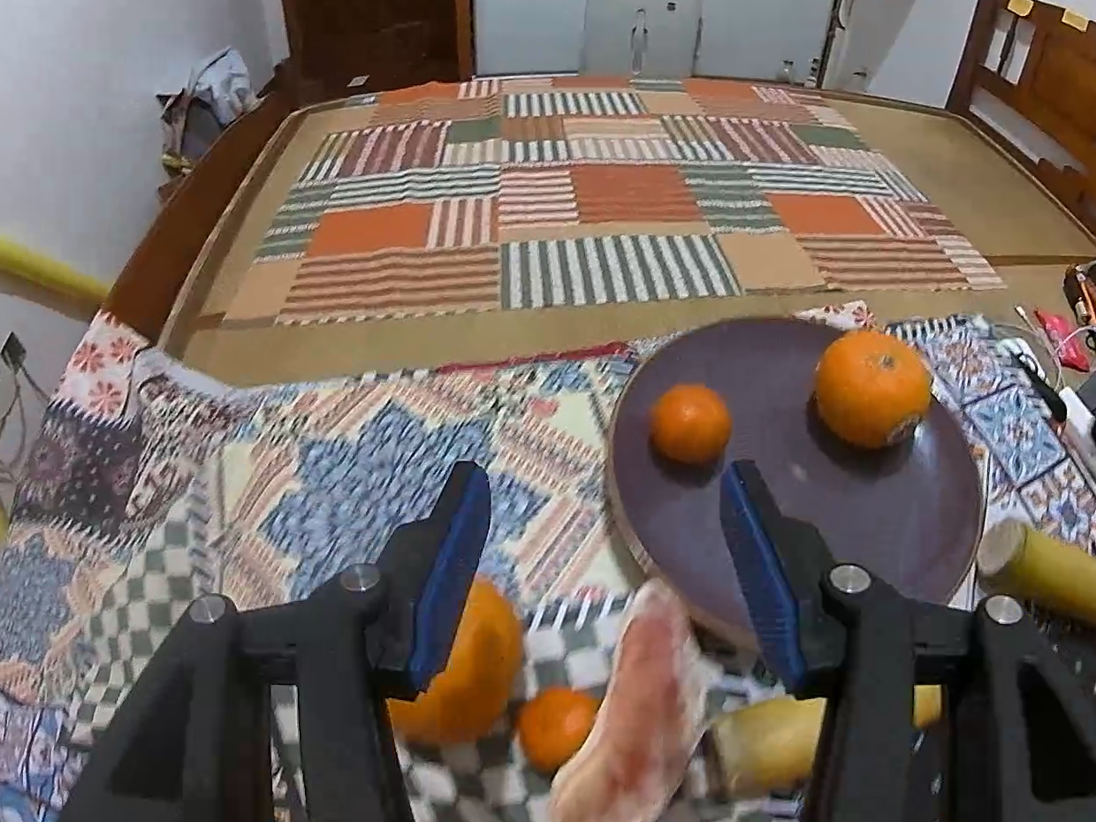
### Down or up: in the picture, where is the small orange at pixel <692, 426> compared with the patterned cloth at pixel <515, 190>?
down

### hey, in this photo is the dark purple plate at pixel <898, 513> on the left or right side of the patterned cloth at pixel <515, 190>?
right

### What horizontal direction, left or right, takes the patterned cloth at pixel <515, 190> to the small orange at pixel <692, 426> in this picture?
right

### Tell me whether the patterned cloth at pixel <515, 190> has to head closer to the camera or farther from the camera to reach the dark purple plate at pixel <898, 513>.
closer

